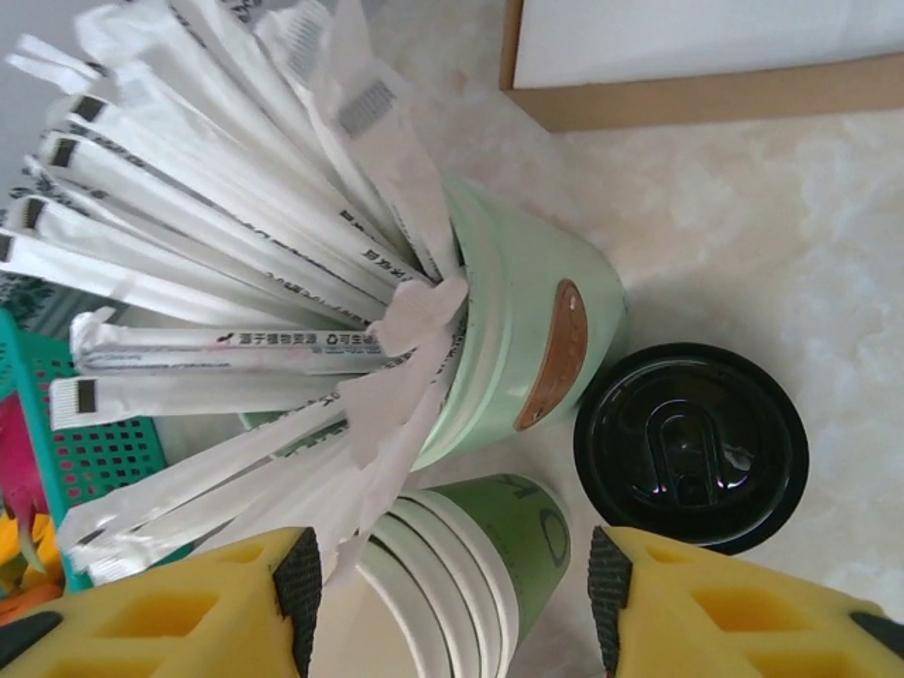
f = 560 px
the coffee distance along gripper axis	13cm
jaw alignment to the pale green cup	right by 2cm, up by 1cm
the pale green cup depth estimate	17cm
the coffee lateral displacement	right by 10cm
